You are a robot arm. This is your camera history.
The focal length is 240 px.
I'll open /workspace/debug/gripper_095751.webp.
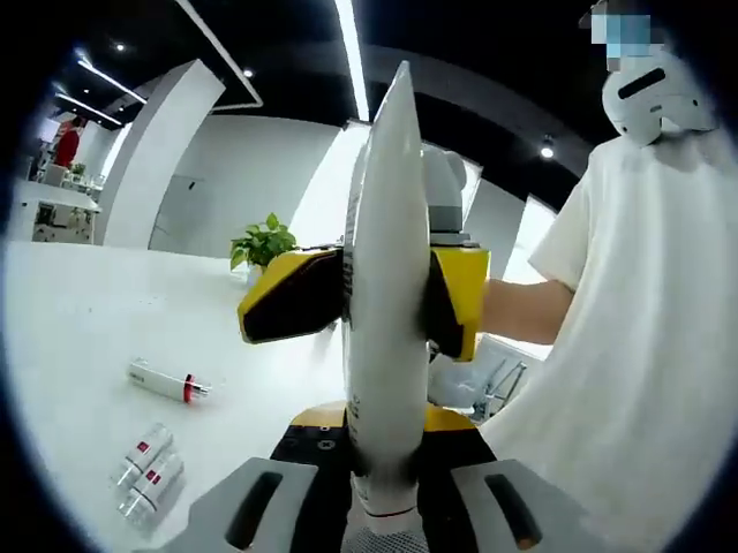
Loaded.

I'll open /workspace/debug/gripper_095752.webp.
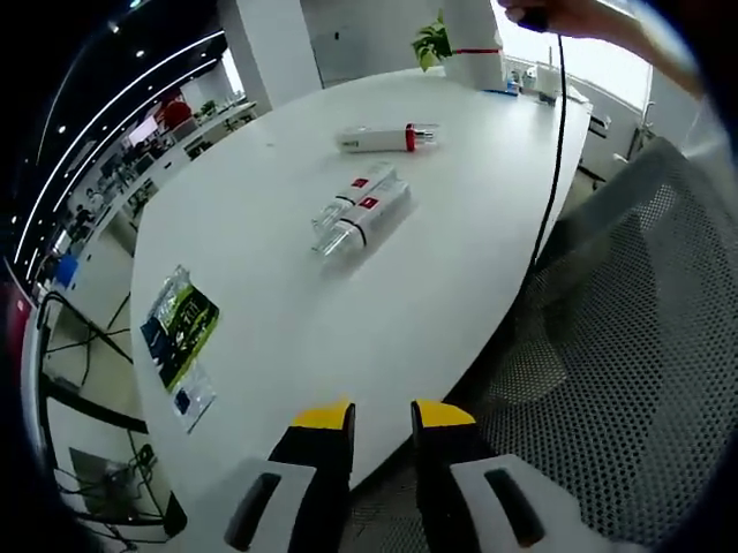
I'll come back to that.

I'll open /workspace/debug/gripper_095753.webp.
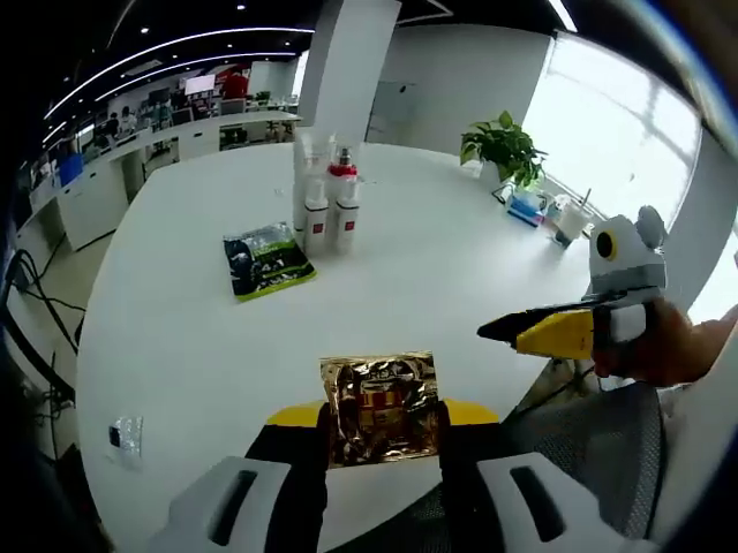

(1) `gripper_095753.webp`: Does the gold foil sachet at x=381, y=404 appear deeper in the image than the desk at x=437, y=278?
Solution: no
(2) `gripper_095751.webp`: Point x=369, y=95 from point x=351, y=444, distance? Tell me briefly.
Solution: The distance is about 305.3 cm.
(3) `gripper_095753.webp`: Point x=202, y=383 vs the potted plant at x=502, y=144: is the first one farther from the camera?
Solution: no
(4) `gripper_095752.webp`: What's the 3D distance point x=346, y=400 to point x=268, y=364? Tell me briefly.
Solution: Estimated: 7.4 cm.
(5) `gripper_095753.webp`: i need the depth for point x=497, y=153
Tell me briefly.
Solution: It's about 80.3 cm away.
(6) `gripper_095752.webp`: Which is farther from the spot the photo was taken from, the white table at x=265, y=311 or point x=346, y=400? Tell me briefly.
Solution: The white table at x=265, y=311 lies farther out.
